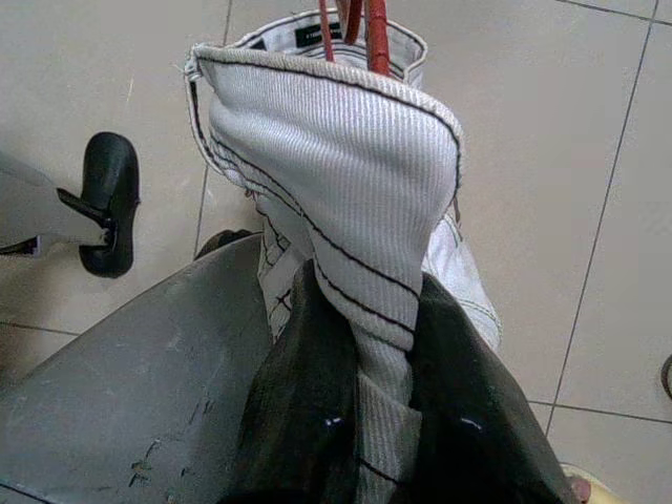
### Which sits in front relative to the camera, the spot at (576, 477) or the spot at (112, 261)?
A. the spot at (576, 477)
B. the spot at (112, 261)
B

### Which sits in front relative to the camera, the spot at (328, 90) or the spot at (583, 249)?
A. the spot at (328, 90)
B. the spot at (583, 249)
A

### Which sits in front relative to the camera, the spot at (27, 124) or the spot at (654, 206)?
A. the spot at (27, 124)
B. the spot at (654, 206)
A

### What's the camera depth reading for the spot at (36, 148)?
A. 55.1 cm
B. 113.3 cm
A

### Estimate, in the real 3D scene, the distance from the spot at (576, 477) to the spot at (583, 249).
A. 35.4 cm
B. 19.6 cm
C. 10.9 cm
A

